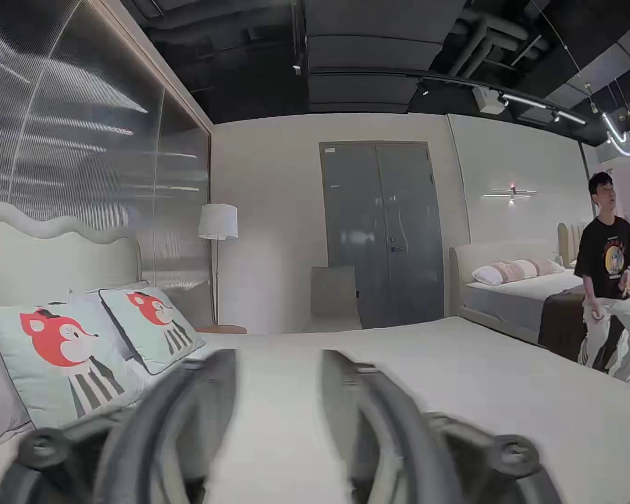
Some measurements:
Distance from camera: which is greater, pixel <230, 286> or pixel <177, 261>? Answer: pixel <230, 286>
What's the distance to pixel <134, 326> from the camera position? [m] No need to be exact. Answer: roughly 0.8 metres
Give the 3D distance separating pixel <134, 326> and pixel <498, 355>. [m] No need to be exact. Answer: roughly 1.4 metres
